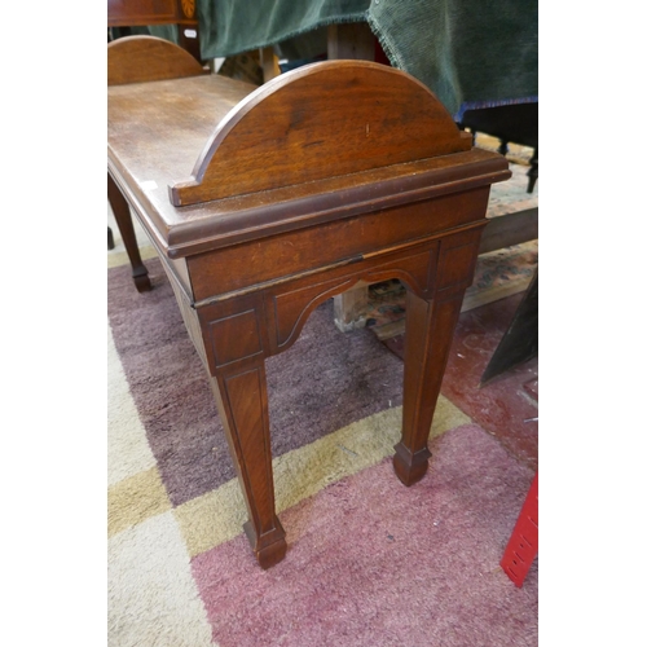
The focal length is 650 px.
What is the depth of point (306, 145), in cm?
70.1
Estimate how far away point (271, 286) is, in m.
0.72
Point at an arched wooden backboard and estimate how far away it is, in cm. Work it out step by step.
Pixel: (320, 131)
Edges: (170, 188), (439, 102)
Apparent size = √((439 − 170)² + (188 − 102)²) = 282 px
Actual size ≈ 30.4 cm
Depth = focal length × actual size ÷ apparent size = 650 × 30.4 ÷ 282 = 70.1 cm
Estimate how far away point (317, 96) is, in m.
0.68
